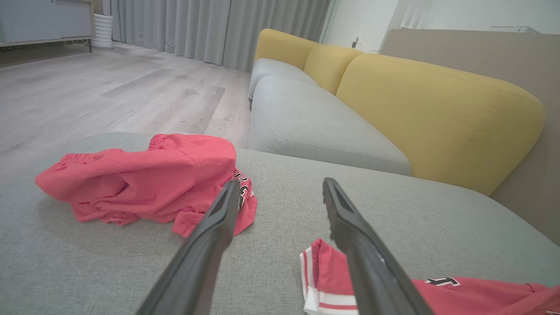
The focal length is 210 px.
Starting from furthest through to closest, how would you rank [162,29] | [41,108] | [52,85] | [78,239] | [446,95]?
[162,29] > [52,85] > [41,108] > [446,95] > [78,239]

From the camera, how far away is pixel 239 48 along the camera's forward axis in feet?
11.039

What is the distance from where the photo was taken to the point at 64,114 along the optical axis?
1071 millimetres

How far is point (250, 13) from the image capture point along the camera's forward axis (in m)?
3.139

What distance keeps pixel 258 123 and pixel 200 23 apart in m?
3.176

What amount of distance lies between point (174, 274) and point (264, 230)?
0.699 feet

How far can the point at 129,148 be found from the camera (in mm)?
366

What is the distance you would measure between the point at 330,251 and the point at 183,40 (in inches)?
154.39

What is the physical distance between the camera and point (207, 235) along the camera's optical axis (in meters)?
0.072

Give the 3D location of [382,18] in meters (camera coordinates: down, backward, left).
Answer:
(-1.249, -1.752, -0.862)

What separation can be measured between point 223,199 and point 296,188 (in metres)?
0.274

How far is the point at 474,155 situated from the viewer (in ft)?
2.232

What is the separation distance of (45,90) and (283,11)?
3089mm

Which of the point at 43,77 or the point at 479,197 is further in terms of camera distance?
the point at 43,77

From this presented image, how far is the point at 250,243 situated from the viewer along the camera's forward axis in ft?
0.805

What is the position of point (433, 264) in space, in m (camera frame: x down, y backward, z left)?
(0.133, -0.286, -0.210)

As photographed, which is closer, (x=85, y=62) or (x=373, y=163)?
(x=373, y=163)

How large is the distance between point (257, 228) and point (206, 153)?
0.110 metres

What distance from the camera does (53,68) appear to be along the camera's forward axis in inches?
61.51

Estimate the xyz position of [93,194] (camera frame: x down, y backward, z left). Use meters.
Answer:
(0.029, -0.220, 0.197)

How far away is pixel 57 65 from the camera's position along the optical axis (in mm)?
1648

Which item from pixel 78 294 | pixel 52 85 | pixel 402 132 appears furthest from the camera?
pixel 52 85

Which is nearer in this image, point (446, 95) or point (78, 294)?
point (78, 294)
